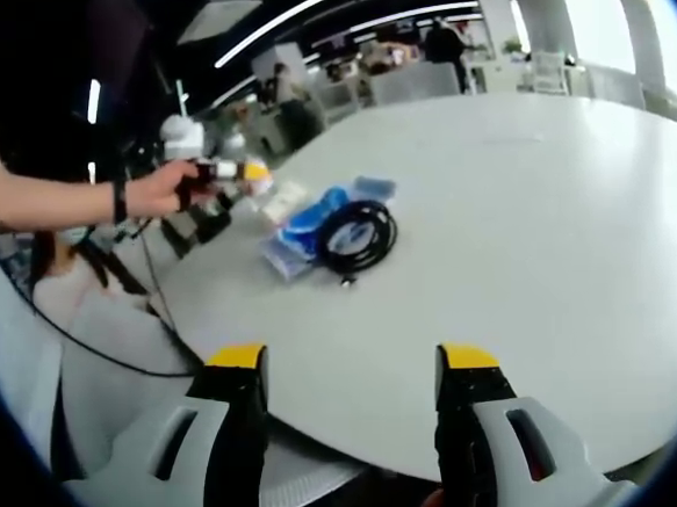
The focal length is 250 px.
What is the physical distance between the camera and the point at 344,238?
0.321 metres

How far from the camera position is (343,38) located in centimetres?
251.2

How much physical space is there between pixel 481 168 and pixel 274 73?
12.462 ft

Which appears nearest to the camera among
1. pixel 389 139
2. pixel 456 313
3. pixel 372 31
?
pixel 456 313

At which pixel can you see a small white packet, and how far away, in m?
[285, 200], 0.397 m

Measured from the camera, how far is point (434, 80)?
0.869 metres

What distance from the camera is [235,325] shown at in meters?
0.286

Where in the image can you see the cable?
[355,234]

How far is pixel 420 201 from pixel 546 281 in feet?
0.693

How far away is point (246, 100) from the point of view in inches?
136.15

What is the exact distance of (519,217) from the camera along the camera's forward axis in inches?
9.41

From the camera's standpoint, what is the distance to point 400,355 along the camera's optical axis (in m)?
0.189

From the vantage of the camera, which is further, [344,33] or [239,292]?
[344,33]

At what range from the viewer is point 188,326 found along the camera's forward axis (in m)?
0.314

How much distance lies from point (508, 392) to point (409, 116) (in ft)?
2.816

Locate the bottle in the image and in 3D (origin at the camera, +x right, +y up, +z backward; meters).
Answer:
(227, 171), at (-0.174, 0.126, -0.341)

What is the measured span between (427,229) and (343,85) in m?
2.715

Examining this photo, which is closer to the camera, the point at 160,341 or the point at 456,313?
the point at 456,313

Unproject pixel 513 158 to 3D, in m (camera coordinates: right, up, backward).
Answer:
(0.311, 0.164, -0.331)

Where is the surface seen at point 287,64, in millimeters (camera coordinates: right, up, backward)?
(-826, 2954, -2976)
